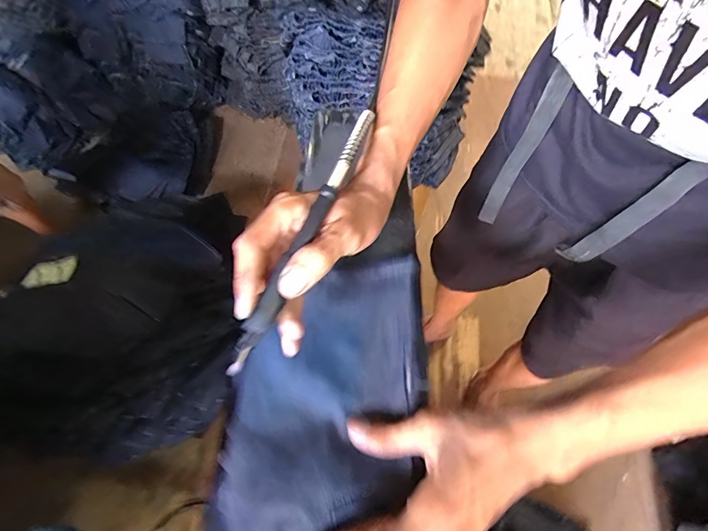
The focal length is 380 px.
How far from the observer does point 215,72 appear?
1.679 m

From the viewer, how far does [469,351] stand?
1.267 meters

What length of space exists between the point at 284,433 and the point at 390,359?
0.352 ft

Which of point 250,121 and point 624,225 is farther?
point 250,121

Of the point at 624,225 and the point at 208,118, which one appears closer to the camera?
the point at 624,225

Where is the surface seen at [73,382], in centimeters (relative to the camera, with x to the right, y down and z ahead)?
(-56.1, 23.4, 76.7)

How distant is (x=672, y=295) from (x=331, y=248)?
0.428m

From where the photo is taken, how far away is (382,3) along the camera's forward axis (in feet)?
4.312

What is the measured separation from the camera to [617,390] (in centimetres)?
25.5

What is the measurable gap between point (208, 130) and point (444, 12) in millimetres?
1545

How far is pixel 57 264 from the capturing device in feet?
2.812

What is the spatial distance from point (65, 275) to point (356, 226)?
867 millimetres

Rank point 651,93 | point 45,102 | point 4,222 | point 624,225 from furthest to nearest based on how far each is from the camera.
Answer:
point 45,102, point 4,222, point 624,225, point 651,93

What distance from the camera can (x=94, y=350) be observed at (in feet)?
2.607

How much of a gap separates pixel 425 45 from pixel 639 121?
184 millimetres

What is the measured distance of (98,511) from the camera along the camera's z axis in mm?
1103

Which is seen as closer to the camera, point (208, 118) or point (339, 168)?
point (339, 168)

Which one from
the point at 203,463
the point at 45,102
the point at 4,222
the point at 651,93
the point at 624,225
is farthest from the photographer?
the point at 45,102

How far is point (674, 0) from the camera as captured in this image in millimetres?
201

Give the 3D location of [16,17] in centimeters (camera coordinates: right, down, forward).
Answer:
(-157.6, -115.9, 179.1)

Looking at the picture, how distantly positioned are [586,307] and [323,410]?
0.427 metres

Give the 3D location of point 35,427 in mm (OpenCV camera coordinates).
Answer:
(-613, 312, 739)

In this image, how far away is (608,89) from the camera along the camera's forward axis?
0.294 meters
